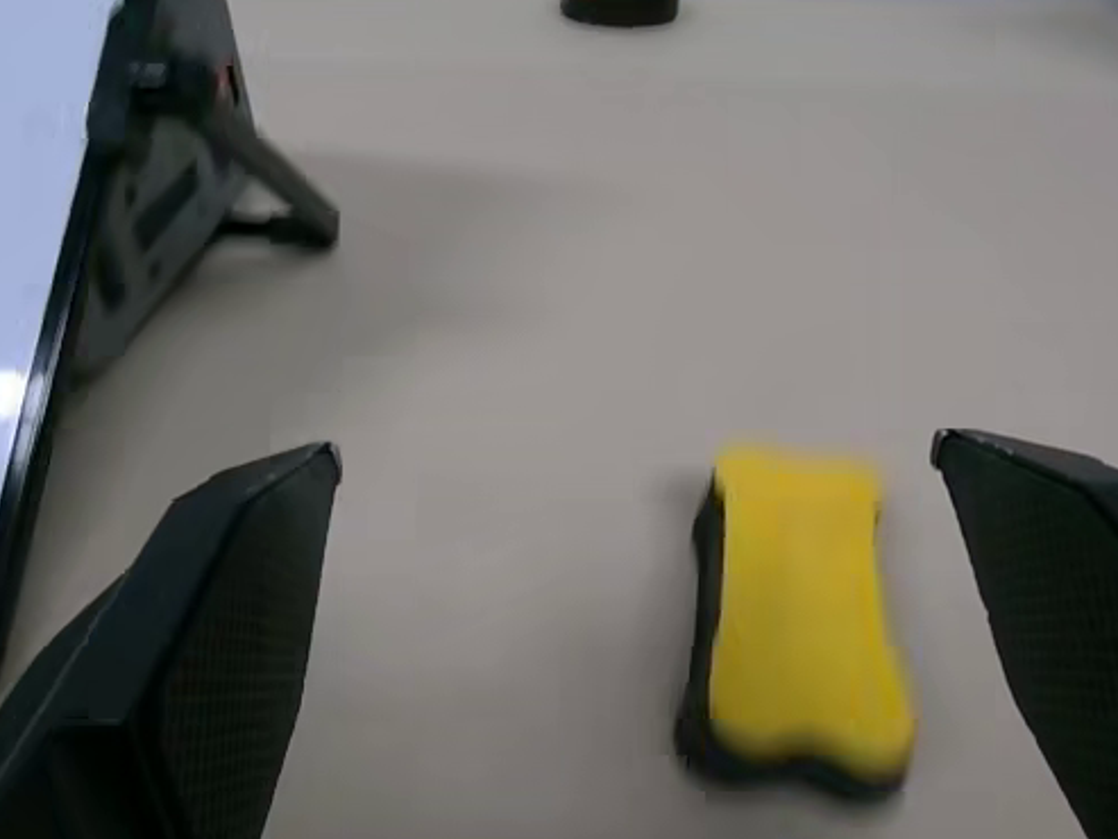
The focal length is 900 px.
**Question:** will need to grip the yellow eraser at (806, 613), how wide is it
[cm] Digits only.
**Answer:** 3.8

